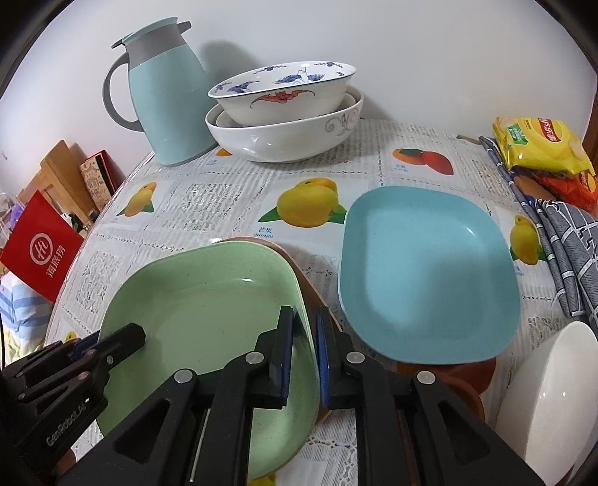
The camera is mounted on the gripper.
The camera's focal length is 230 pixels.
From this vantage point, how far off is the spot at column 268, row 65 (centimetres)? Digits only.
27.8
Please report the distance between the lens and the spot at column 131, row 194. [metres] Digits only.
0.274
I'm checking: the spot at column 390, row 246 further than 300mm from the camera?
no
